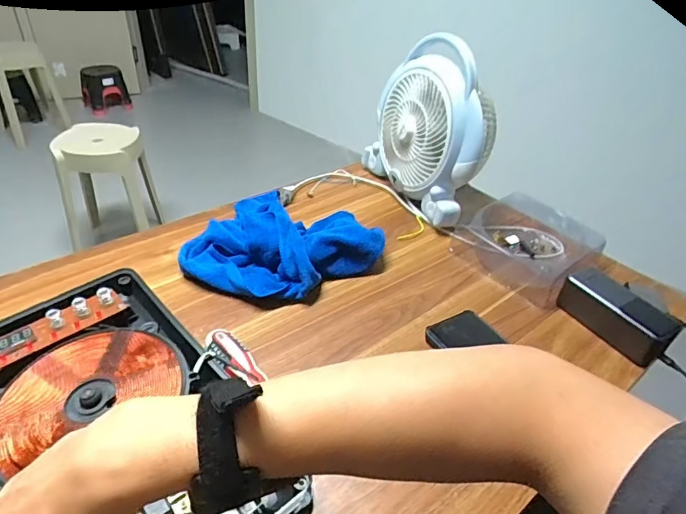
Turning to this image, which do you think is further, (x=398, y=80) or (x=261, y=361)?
(x=398, y=80)

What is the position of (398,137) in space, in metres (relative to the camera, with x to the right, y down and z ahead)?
(0.096, -0.204, 0.812)

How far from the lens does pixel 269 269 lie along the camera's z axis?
2.087 ft

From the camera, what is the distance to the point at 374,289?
64.7 centimetres

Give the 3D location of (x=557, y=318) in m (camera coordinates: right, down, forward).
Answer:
(0.270, 0.078, 0.596)

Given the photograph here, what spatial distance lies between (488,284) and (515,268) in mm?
58

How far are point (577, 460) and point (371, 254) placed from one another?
0.444m

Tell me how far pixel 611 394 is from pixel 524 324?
0.362m

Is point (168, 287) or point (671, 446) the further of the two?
point (168, 287)

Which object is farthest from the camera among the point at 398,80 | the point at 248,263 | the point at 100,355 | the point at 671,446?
the point at 398,80

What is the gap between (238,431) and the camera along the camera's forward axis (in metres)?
0.249

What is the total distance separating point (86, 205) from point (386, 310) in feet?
5.557

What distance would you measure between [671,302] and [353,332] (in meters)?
0.462

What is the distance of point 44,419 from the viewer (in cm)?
39.2

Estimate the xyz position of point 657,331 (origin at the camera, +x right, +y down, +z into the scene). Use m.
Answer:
(0.359, 0.085, 0.540)

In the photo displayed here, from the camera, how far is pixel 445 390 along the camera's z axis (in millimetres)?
251

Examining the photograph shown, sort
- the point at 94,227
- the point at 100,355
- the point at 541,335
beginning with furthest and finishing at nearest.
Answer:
the point at 94,227, the point at 541,335, the point at 100,355

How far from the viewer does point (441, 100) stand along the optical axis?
73.6 centimetres

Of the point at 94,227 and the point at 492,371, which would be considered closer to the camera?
the point at 492,371

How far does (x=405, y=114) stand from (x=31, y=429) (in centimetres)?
66.0

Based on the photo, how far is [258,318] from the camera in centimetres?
58.6

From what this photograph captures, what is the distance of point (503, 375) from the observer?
0.862 feet

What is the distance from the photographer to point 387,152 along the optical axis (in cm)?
85.8
